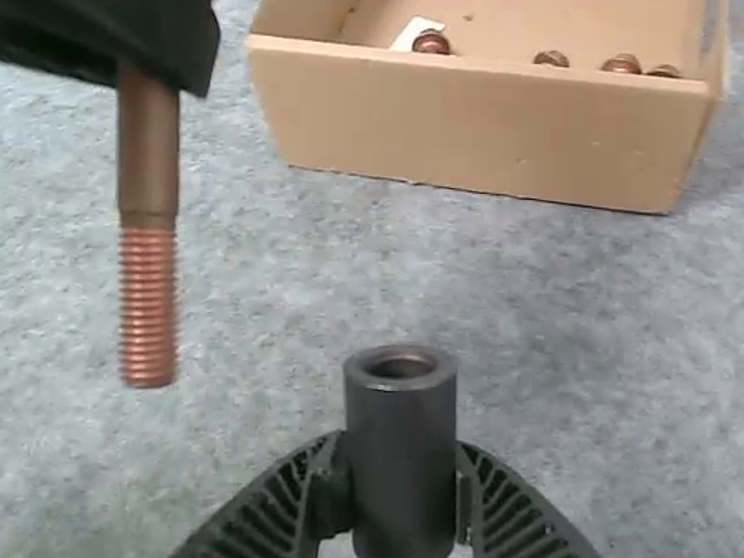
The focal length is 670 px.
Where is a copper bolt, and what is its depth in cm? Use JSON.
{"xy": [148, 105], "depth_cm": 11.1}
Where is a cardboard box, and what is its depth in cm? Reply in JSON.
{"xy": [480, 120], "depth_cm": 27.7}
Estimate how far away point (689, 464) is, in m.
0.241
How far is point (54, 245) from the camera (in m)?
0.312
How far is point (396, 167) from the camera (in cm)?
31.3
